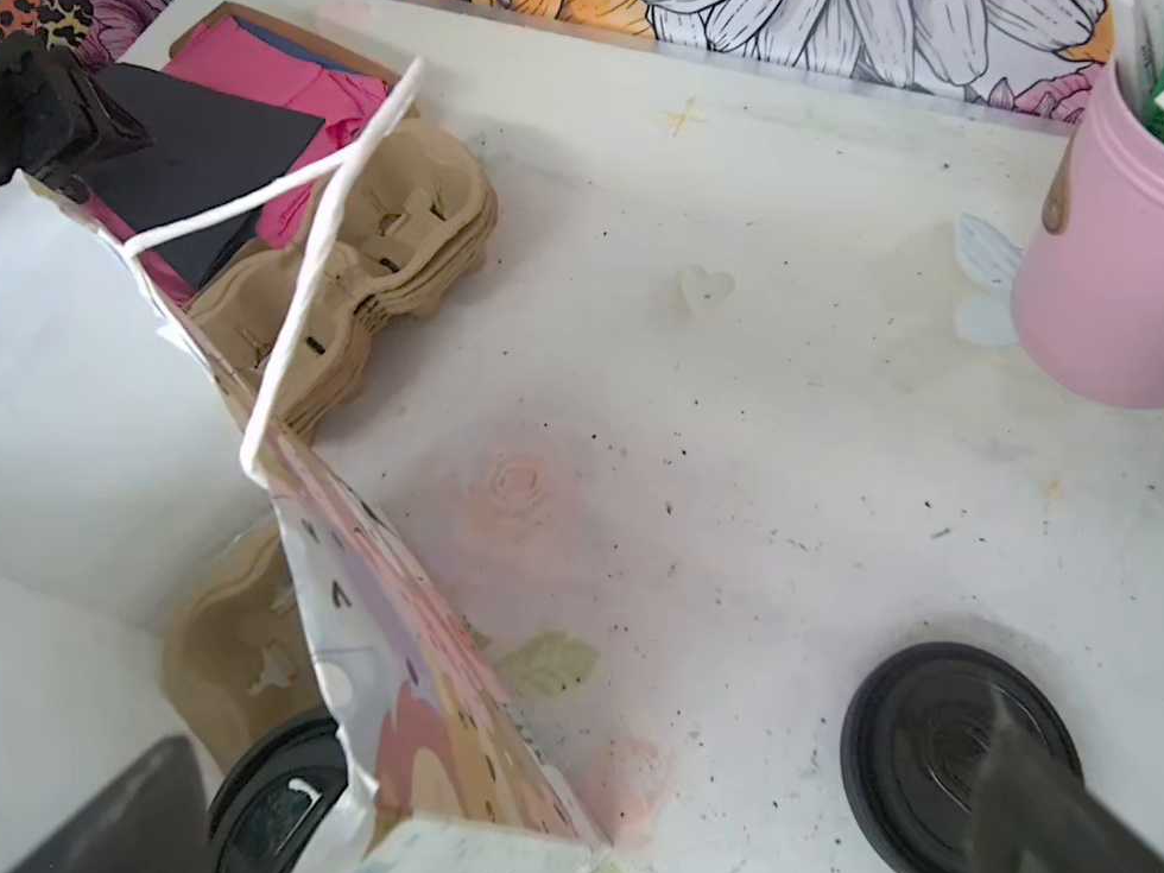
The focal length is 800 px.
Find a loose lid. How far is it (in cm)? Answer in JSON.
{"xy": [941, 765], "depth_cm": 31.2}
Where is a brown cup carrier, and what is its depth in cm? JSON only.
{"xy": [235, 652], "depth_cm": 37.7}
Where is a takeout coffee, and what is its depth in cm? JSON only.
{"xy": [274, 804], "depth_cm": 24.8}
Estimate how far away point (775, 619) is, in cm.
38.6
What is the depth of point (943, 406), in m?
0.422
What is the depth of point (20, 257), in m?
0.242
